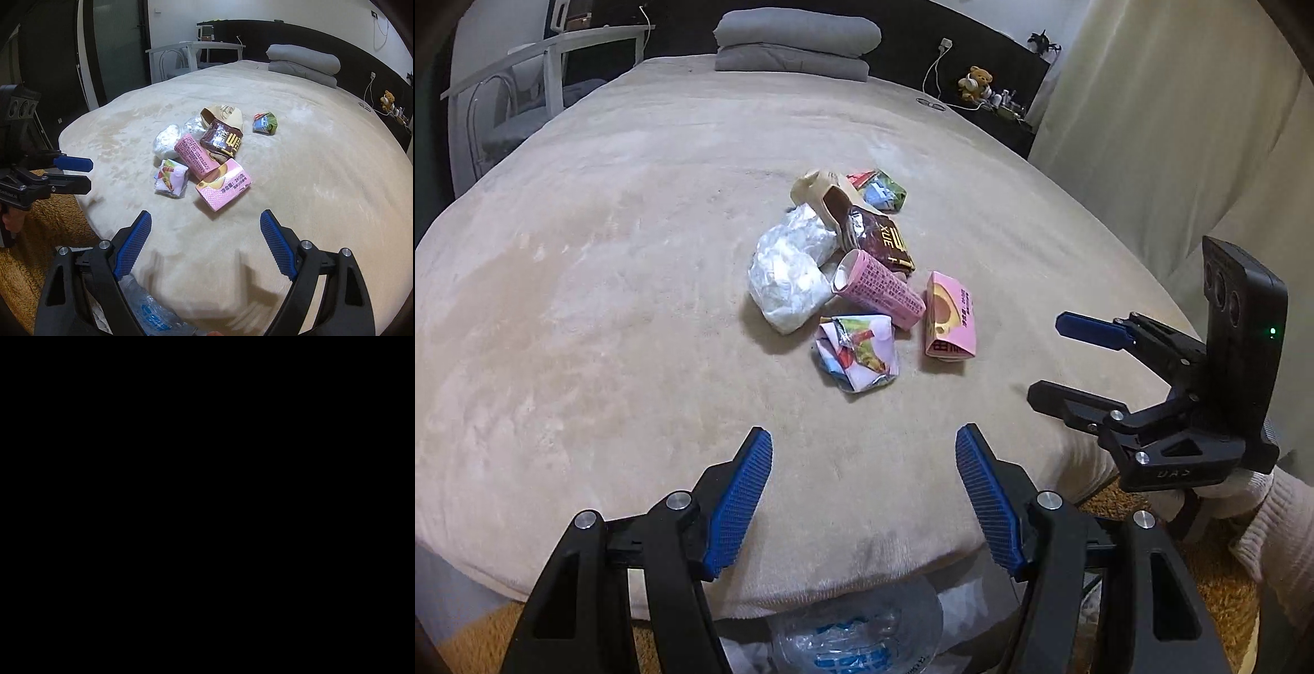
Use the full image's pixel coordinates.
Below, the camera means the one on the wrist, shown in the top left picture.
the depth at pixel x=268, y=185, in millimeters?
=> 201 millimeters.
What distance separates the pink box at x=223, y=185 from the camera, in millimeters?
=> 185 millimeters.
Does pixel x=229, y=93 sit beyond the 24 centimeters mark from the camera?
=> Yes.
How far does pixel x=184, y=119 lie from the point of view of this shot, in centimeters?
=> 35.9 centimeters.
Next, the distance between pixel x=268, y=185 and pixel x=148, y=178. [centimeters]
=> 18.0 centimeters.
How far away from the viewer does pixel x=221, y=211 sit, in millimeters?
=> 191 millimeters.
